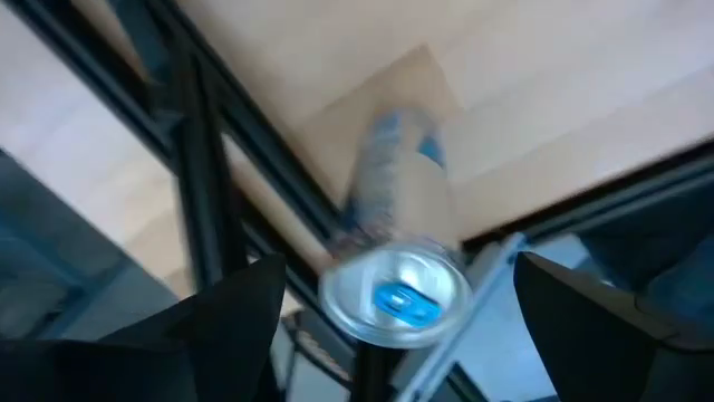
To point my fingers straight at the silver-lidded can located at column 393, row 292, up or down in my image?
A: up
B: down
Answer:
B
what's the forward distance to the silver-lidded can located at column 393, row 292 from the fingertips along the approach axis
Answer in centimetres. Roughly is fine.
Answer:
2 cm
